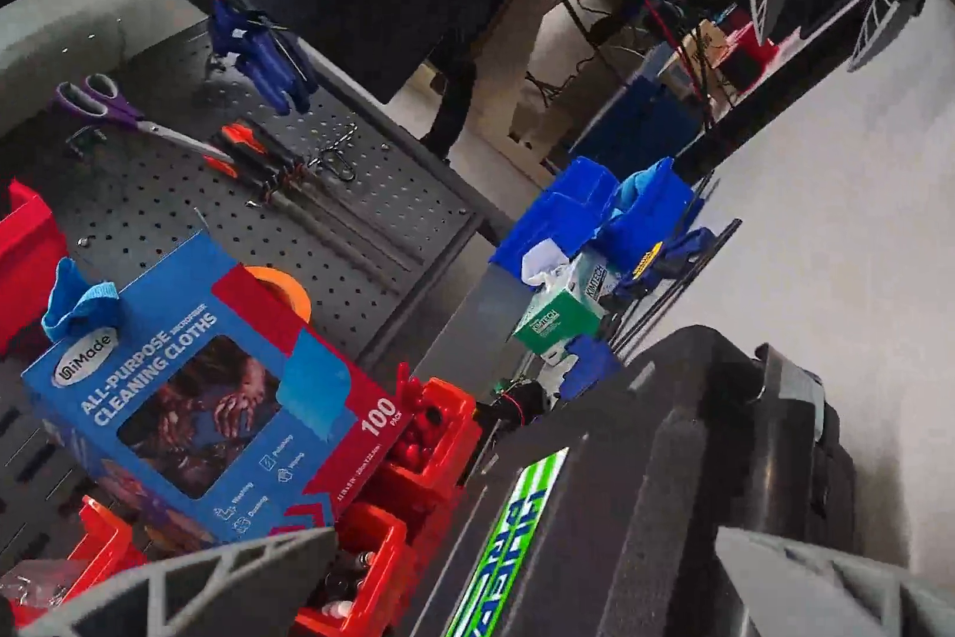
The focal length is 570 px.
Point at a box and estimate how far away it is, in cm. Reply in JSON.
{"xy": [212, 411], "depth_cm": 40.5}
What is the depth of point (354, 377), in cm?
48.3
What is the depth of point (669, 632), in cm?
16.2
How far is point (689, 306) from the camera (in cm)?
55.9
